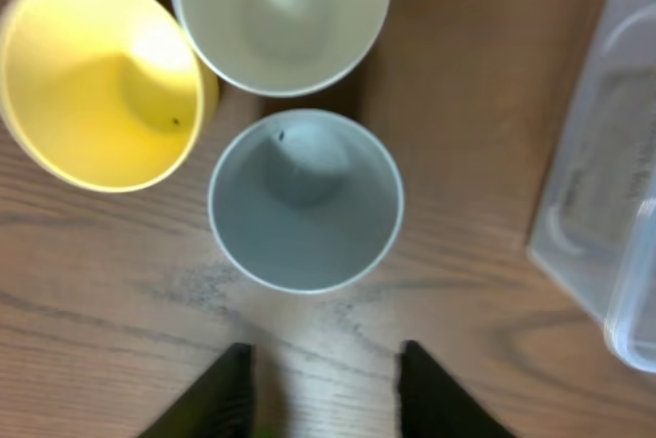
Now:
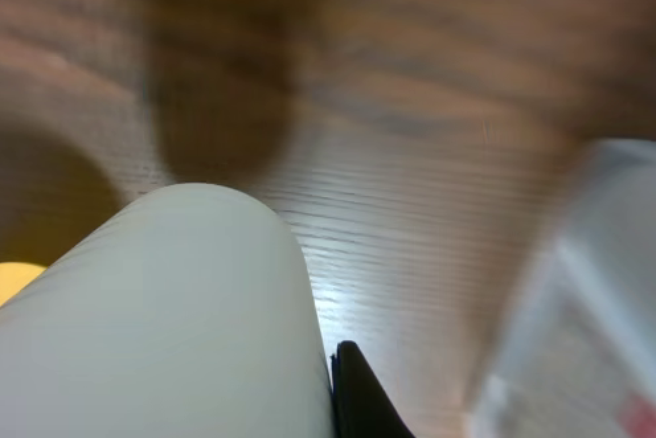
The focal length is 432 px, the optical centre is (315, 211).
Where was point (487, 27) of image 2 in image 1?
out of view
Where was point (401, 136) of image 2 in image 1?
out of view
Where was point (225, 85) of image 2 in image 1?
out of view
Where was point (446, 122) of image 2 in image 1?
out of view
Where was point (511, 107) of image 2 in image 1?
out of view
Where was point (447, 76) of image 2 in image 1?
out of view
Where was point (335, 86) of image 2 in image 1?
out of view
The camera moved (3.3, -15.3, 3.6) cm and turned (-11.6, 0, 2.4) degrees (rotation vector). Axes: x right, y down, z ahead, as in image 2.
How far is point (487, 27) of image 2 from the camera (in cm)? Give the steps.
Same point in image 1: out of view, so can't triangulate
Depth ≈ 13.9 cm
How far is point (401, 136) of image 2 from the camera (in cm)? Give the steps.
Same point in image 1: out of view, so can't triangulate
Depth ≈ 15.5 cm
